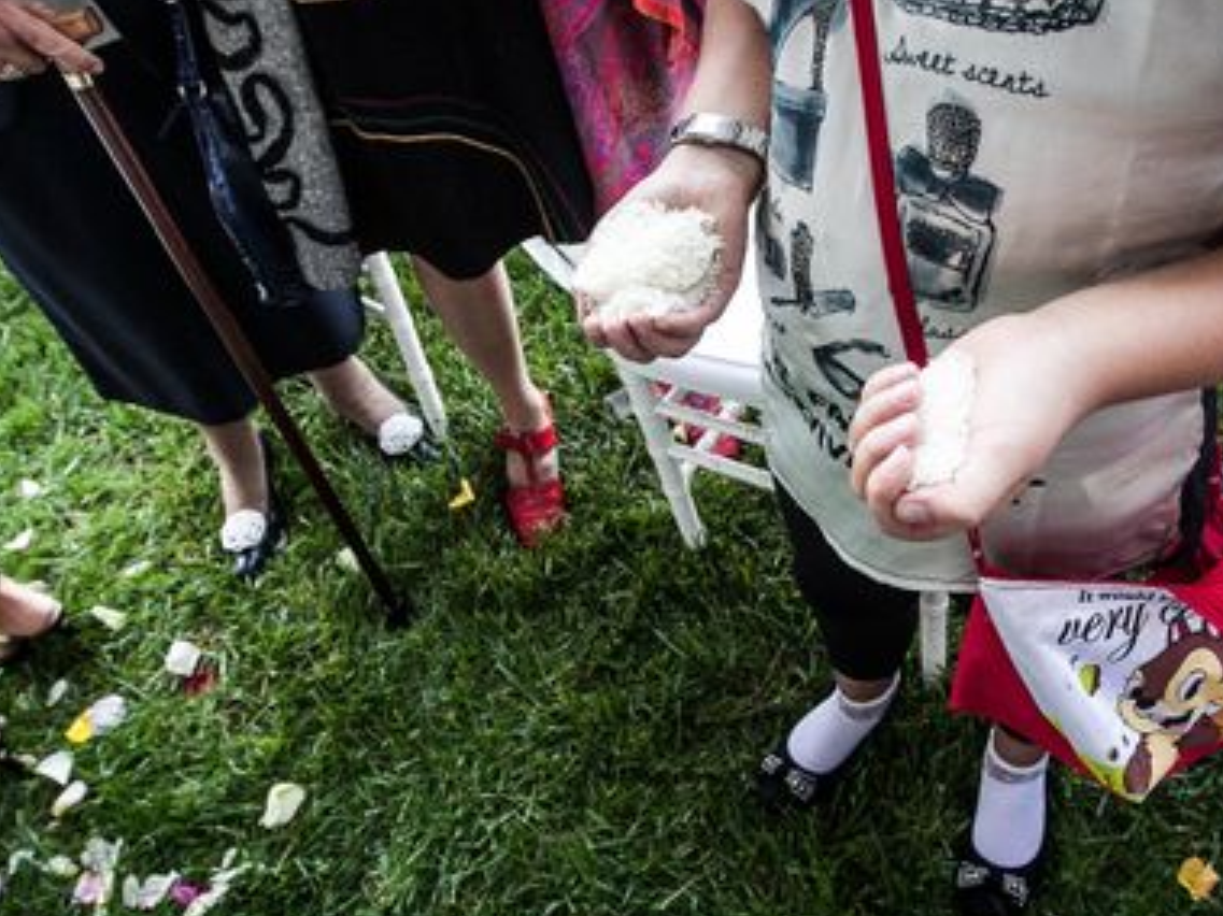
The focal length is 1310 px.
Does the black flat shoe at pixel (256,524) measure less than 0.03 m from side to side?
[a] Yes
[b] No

b

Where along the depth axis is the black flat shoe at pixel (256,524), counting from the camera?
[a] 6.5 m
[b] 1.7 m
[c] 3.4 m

b

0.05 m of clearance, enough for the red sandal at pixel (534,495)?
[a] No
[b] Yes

a

